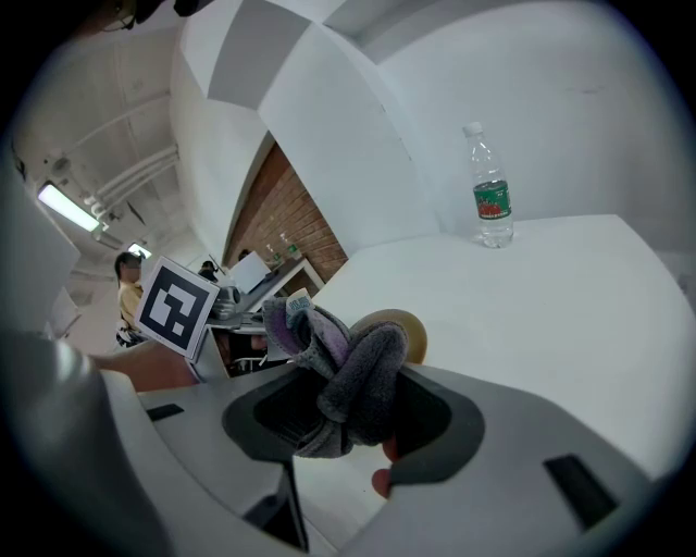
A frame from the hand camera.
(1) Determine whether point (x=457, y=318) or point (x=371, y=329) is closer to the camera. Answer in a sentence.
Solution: Comparing point (x=457, y=318) and point (x=371, y=329), the smaller distance from the camera belongs to point (x=371, y=329).
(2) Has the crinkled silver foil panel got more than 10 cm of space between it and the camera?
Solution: I don't see a crinkled silver foil panel.
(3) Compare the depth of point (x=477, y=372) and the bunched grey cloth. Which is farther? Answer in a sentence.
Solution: Between point (x=477, y=372) and the bunched grey cloth, the object deeper in the scene is point (x=477, y=372).
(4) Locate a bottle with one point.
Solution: (x=488, y=202)
